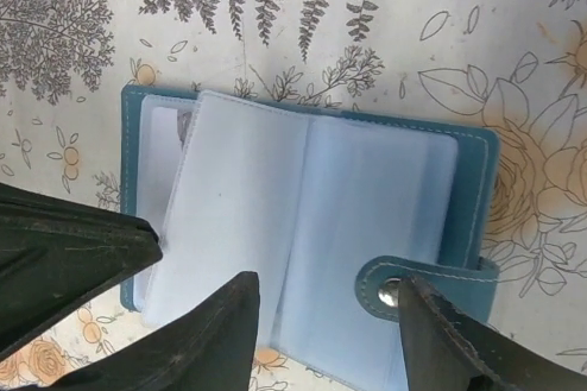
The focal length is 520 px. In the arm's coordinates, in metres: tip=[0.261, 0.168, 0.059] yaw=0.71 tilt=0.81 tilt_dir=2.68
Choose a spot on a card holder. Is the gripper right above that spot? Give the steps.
Card holder: pixel (295, 151)
Spot straight below the gripper: (366, 262)
Gap right in the picture ≈ -0.031 m
Gap up in the picture ≈ 0.039 m
Picture right, in the arm's axes = (cos(yaw), sin(yaw)) = (cos(0.71), sin(0.71)) = (0.758, 0.652)
Picture up, in the arm's axes = (-sin(yaw), cos(yaw)) = (-0.652, 0.758)
Move = gap right · picture right + gap up · picture up = -0.031 · (0.758, 0.652) + 0.039 · (-0.652, 0.758) = (-0.049, 0.009) m
Goal = tip + move = (0.261, 0.168) + (-0.049, 0.009) = (0.212, 0.177) m
Length of the move = √((-0.049)² + 0.009²) = 0.050 m
Lined up (within 0.02 m)? 0.050 ≥ 0.02, so no
